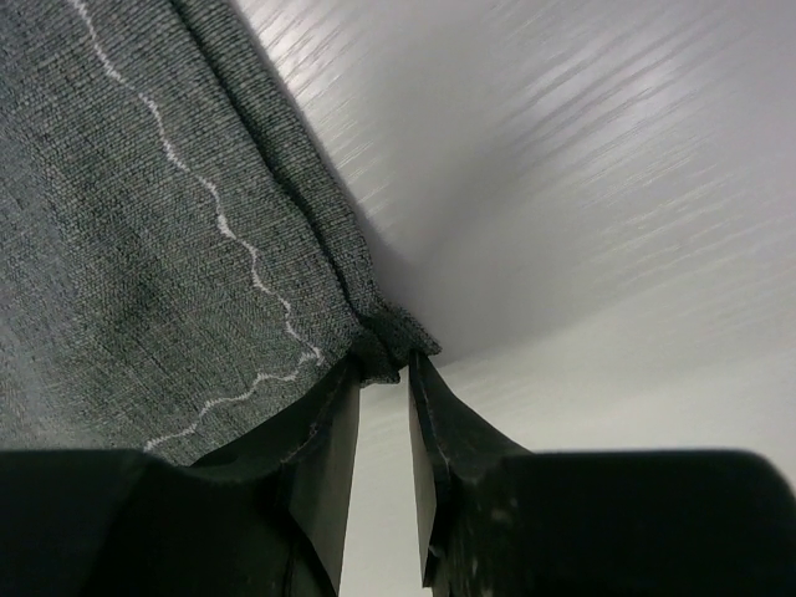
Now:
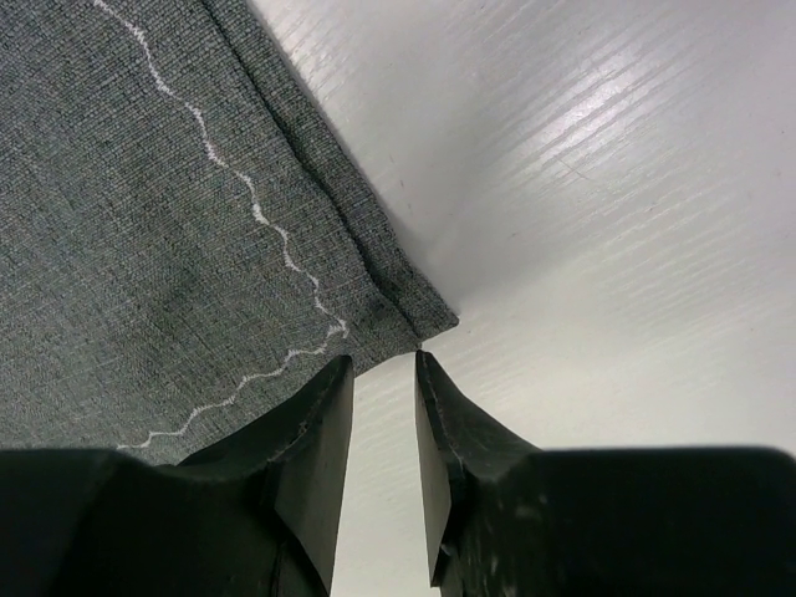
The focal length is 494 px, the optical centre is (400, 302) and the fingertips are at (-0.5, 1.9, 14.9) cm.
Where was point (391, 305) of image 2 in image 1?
[371, 335]
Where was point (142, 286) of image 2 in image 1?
[90, 304]
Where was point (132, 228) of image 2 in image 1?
[78, 236]
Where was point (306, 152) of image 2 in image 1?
[279, 157]
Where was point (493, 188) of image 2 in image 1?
[498, 215]
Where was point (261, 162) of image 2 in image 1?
[227, 169]
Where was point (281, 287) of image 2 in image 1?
[249, 308]
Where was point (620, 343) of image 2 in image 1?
[632, 390]
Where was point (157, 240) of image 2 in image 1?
[108, 251]
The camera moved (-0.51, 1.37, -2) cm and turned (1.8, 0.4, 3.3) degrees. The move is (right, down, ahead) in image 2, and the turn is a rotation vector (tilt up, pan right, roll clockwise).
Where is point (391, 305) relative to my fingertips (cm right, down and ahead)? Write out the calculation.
Same point in image 1: (371, 335)
Lens distortion: small
Corrected for the turn = (371, 335) rotated by (-1.8, -0.4, -3.3) degrees = (370, 352)
Disparity in y = 352 - 305 = 47 px
Pixels from centre = 352 - 302 = 50 px
Depth = (focal length × move down - pixels from centre × move ahead) / disparity = (494 × 1.37 - 50 × (-2)) / 47 = (676.78 - (-100)) / 47 = 776.78 / 47 = 16.5 cm
Right of the camera = (x - centre x) × depth / focal length = (391 - 400) × 16.5 / 494 = -0.3 cm
Down from the camera = (y - centre y) × depth / focal length = (305 - 302) × 16.5 / 494 = 0.1 cm
Offset = (right, down, depth) - fingertips = (-0.3, 0.1, 16.5) - (-0.5, 1.9, 14.9) = (0.2, -1.8, 1.6) cm
Between the fingers? no
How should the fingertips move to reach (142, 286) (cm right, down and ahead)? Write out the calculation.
Same point in image 1: (90, 304)
Lens distortion: small
Corrected for the turn = (90, 304) rotated by (-1.8, -0.4, -3.3) degrees = (86, 338)
Disparity in x = 86 - 142 = -56 px
Pixels from centre = 86 - 400 = -314 px
Depth = (focal length × move right - pixels from centre × move ahead) / disparity = (494 × (-0.51) - (-314) × (-2)) / (-56) = (-251.94 - 628) / (-56) = -879.94 / (-56) = 15.7 cm
Right of the camera = (x - centre x) × depth / focal length = (142 - 400) × 15.7 / 494 = -8.2 cm
Down from the camera = (y - centre y) × depth / focal length = (286 - 302) × 15.7 / 494 = -0.5 cm
Offset = (right, down, depth) - fingertips = (-8.2, -0.5, 15.7) - (-0.5, 1.9, 14.9) = (-7.7, -2.4, 0.8) cm
Between the fingers? no
